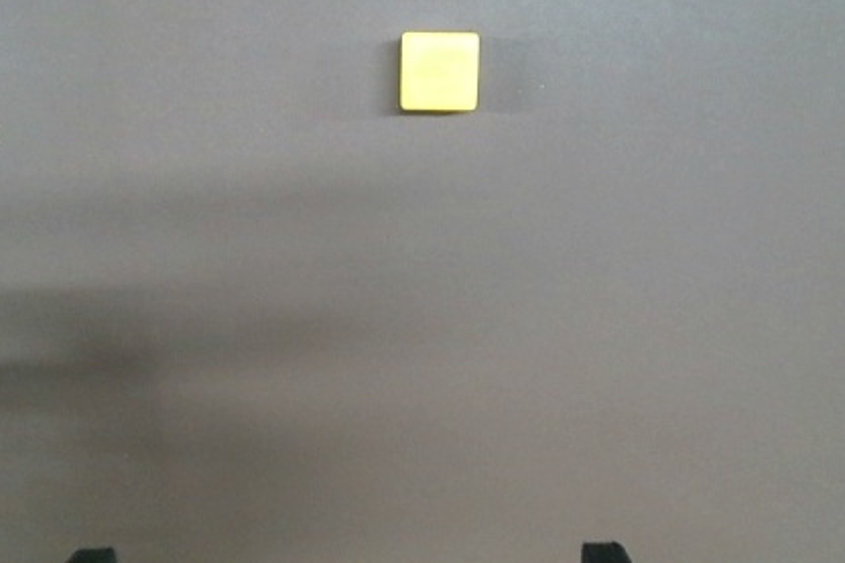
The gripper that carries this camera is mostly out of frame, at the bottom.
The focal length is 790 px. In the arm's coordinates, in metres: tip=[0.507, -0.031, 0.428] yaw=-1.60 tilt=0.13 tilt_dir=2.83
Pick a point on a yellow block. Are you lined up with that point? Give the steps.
Yellow block: pixel (441, 59)
Where the gripper would land: (403, 213)
Offset right in the image: about 0.027 m
Offset up in the image: about 0.110 m
Image right, in the arm's axes = (cos(yaw), sin(yaw)) = (cos(-1.60), sin(-1.60)) = (-0.029, -1.000)
Image up, in the arm's axes = (-sin(yaw), cos(yaw)) = (1.000, -0.029)
Move = offset right * image right + offset up * image up = 0.027 * (-0.029, -1.000) + 0.110 * (1.000, -0.029) = (0.109, -0.030) m
New position = tip + move = (0.507, -0.031) + (0.109, -0.030) = (0.616, -0.061) m
Distance to move = sqrt(0.109^2 + (-0.030)^2) = 0.113 m
Lined up (within 0.02 m)? 0.113 >= 0.02, so no
